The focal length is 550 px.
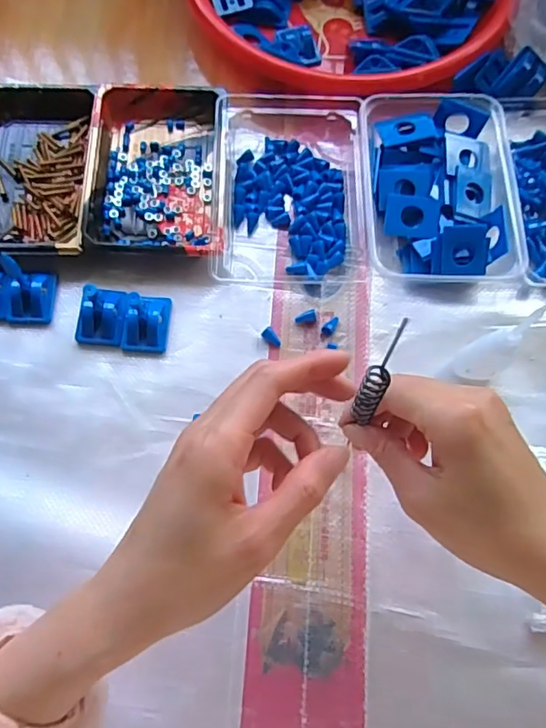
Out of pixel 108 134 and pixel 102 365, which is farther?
pixel 108 134

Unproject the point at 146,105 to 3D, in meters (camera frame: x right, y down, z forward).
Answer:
(-0.112, -0.228, 0.494)

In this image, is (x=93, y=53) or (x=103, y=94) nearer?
(x=103, y=94)

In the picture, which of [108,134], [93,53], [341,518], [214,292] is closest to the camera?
[341,518]

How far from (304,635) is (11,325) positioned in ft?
1.009

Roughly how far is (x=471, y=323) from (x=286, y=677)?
0.281 metres

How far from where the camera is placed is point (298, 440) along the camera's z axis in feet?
0.922

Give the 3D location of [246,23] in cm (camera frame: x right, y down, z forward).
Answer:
(-2.6, -31.8, 53.0)

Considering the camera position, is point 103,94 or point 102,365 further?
point 103,94

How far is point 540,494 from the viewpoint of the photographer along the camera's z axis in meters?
0.267

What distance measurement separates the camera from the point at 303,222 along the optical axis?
45.3 centimetres

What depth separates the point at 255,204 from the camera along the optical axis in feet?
1.503

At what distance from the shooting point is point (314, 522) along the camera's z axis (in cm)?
37.0

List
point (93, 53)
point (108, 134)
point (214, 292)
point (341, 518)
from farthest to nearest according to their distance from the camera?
point (93, 53)
point (108, 134)
point (214, 292)
point (341, 518)

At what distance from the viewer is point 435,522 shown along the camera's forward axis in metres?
0.278

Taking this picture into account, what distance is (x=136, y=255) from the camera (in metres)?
0.437

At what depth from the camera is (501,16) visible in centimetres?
49.8

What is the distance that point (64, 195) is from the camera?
45.4cm

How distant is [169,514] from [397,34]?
496mm

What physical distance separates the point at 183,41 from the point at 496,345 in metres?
0.404

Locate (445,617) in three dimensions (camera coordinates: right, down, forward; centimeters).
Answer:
(11.1, 16.5, 35.7)

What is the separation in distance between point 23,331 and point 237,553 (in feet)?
0.909

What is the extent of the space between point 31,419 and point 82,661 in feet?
0.678
